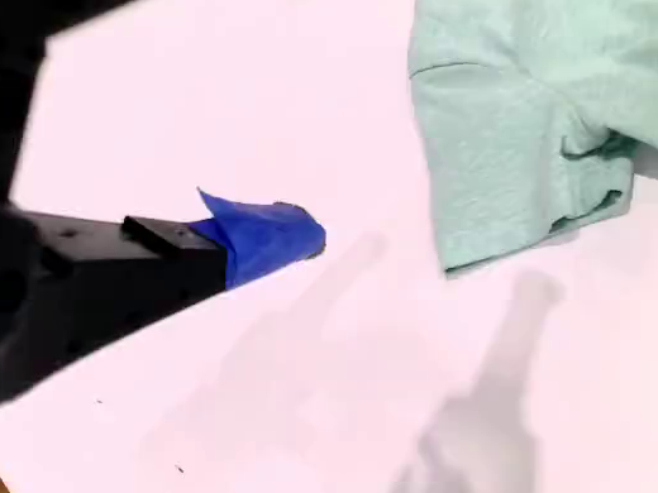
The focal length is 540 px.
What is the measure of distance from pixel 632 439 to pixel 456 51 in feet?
0.491

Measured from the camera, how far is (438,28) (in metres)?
0.206

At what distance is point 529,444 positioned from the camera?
0.516ft

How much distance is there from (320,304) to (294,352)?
0.026 metres

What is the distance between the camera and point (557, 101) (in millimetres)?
168

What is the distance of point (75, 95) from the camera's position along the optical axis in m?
0.443

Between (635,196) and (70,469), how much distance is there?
33.2 cm

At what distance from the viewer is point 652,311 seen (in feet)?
0.467

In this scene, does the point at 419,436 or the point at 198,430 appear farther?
the point at 198,430

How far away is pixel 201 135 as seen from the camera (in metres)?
0.312

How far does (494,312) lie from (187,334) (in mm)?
167

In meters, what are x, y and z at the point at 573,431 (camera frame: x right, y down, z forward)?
(0.069, 0.057, 0.150)

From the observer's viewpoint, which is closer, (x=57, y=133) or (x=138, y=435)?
(x=138, y=435)

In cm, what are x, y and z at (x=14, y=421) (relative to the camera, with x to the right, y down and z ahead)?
(-21.3, 13.2, 39.7)

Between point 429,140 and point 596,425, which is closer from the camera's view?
point 596,425

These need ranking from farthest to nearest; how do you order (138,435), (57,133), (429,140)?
(57,133)
(138,435)
(429,140)

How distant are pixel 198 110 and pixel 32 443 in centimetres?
25.6

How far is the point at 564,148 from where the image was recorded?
165mm

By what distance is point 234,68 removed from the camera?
30.3 cm

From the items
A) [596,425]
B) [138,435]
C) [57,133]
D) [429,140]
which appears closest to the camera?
[596,425]

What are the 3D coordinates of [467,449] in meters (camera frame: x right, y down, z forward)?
(0.044, 0.070, 0.169)

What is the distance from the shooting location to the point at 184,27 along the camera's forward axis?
35.0cm

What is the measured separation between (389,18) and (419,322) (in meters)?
0.142
